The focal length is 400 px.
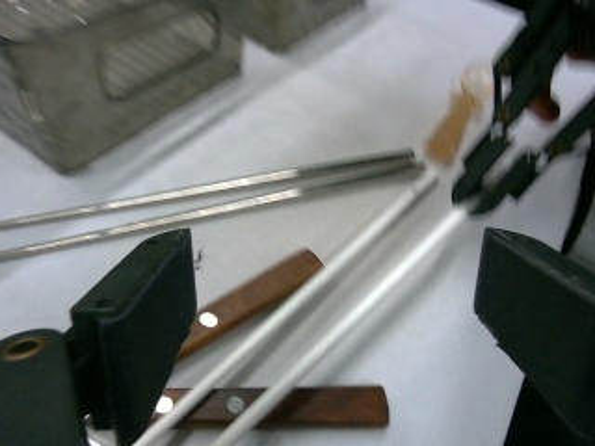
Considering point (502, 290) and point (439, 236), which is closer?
point (502, 290)

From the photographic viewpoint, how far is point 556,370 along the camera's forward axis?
73 millimetres

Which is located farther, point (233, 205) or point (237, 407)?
point (233, 205)

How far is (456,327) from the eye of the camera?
0.647ft

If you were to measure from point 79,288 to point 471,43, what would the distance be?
39.7cm

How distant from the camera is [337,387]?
0.533 feet

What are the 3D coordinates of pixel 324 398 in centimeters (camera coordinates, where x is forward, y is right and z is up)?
(15.9, 1.1, -6.9)

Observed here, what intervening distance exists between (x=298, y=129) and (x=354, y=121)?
4.4cm

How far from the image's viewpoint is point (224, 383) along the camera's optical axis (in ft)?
0.544

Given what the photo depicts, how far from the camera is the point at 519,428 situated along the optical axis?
0.573 ft

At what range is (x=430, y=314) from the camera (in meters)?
0.199

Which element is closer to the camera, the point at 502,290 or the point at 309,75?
the point at 502,290

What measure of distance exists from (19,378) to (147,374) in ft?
0.074

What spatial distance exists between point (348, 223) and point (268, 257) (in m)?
0.052

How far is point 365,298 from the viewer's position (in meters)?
0.199

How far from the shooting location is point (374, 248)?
8.66 inches

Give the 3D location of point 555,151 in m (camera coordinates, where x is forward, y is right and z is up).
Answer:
(0.179, 0.117, 0.032)
